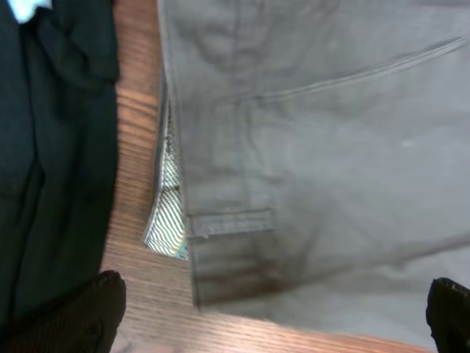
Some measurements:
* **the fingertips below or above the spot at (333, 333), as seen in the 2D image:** above
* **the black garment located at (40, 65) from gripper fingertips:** 16.8 centimeters
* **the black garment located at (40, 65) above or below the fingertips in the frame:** above
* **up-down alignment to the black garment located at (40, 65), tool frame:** 5.2 centimeters up
